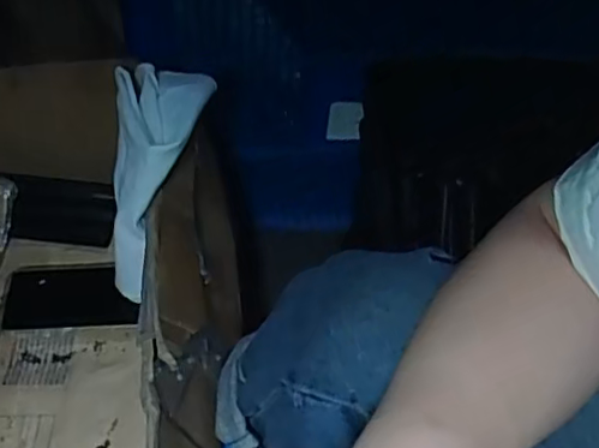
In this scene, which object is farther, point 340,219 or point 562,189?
point 340,219

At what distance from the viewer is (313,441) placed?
44.3 cm

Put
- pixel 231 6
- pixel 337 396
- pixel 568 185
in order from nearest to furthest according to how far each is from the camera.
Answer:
pixel 568 185 → pixel 337 396 → pixel 231 6

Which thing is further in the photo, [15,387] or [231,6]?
[231,6]

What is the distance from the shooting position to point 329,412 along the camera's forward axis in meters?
0.424

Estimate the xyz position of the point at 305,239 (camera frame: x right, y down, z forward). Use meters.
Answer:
(0.008, 0.022, 1.024)

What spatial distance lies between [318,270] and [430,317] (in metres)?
0.100

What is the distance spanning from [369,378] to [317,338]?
0.124ft

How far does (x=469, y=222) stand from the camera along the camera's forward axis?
0.799 m

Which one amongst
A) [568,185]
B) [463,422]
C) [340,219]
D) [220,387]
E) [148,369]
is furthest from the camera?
[340,219]

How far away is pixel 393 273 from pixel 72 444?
33.2 centimetres

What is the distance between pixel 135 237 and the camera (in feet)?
1.983

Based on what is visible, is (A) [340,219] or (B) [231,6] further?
(A) [340,219]

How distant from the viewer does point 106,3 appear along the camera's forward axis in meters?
0.924

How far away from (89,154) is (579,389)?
563 millimetres

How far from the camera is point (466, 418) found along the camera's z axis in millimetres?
304

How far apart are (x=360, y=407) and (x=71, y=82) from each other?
0.422 m

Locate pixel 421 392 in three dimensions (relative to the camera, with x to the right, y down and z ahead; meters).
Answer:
(0.053, 0.073, 0.321)

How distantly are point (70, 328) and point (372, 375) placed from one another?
1.184 ft

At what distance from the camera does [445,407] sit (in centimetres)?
30.7

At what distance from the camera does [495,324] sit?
35.2 centimetres

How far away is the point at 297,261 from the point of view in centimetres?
103.6

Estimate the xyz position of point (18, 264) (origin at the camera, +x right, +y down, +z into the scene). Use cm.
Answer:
(-27.9, 4.1, 70.3)
